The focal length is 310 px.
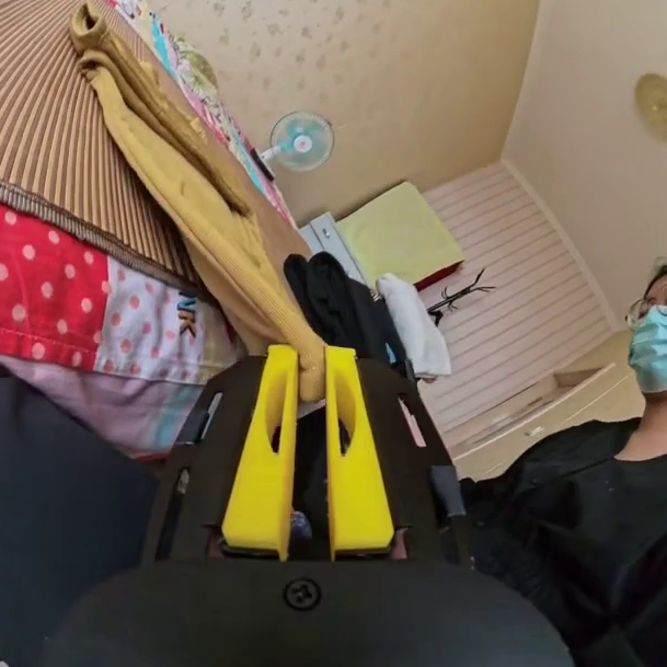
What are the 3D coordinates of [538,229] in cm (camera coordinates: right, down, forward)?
(252.5, -130.8, 323.2)

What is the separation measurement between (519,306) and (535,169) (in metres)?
1.690

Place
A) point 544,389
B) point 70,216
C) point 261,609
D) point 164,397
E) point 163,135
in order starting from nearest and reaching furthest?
point 261,609
point 70,216
point 164,397
point 163,135
point 544,389

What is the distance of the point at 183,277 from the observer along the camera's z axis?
286 millimetres

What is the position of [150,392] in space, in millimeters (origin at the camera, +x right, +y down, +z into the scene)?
(-169, 53, 252)

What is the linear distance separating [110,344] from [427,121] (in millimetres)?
3263

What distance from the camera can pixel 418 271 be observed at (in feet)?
9.745

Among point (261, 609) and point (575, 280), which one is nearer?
point (261, 609)

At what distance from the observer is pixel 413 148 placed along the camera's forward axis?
279.2cm

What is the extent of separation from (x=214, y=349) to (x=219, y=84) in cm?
201.2

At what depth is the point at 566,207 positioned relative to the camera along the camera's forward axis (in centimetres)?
281.9

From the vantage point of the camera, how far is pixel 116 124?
0.763 ft

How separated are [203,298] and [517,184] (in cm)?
437.6

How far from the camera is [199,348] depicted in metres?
0.302

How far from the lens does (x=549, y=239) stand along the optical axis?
125.64 inches

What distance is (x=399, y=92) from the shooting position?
6.881 feet

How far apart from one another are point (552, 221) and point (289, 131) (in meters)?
3.290

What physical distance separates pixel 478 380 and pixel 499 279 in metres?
1.173

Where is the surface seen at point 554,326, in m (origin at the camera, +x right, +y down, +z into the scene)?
(2.550, -0.111, 3.045)

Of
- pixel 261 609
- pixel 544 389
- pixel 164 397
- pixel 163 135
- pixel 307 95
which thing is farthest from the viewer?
pixel 544 389

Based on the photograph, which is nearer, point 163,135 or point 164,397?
point 164,397

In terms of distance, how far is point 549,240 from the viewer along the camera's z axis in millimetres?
3189

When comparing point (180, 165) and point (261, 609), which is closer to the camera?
point (261, 609)
